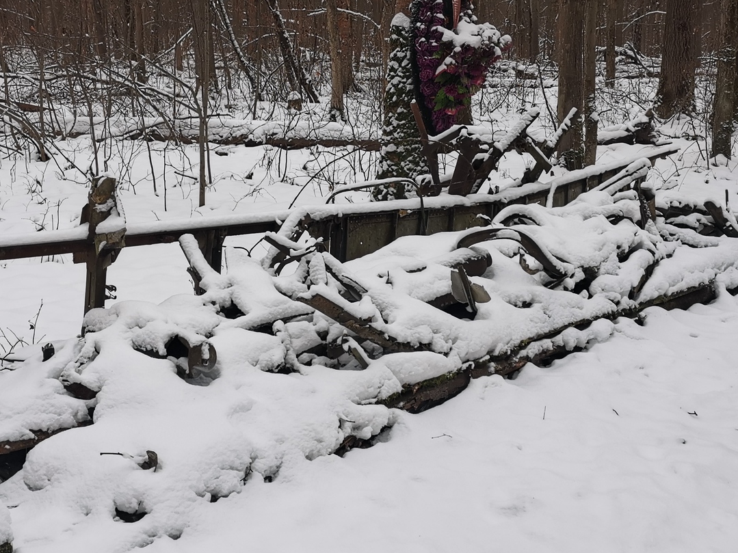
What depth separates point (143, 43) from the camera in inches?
488

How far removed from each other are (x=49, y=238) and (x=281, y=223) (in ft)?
4.08

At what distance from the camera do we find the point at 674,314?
5114 millimetres

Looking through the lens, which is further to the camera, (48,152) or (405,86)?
(48,152)

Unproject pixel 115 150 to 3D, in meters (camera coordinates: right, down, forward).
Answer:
(-3.32, -1.64, 9.65)

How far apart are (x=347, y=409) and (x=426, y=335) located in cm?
63

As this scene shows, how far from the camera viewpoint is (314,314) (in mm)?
3492

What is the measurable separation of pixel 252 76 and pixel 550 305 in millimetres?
8778

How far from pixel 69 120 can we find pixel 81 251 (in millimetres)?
8278

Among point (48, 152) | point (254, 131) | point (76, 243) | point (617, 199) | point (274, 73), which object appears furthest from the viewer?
point (274, 73)

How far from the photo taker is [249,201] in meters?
8.00

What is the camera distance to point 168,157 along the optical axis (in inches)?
374

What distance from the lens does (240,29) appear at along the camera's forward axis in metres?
13.8

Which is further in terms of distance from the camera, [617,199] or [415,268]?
[617,199]

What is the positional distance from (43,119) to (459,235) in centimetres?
589

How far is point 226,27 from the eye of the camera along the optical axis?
997 centimetres

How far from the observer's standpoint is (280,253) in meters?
3.76

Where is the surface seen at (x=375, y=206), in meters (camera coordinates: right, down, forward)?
(0.03, -0.41, 4.43)

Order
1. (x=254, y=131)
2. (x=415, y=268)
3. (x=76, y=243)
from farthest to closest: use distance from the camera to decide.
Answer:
(x=254, y=131) > (x=415, y=268) > (x=76, y=243)

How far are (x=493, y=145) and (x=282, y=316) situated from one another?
2.30 meters

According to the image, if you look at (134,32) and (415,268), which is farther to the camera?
(134,32)

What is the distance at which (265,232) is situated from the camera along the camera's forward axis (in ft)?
13.0

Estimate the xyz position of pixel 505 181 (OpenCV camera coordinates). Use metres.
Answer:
(1.54, -1.09, 8.80)
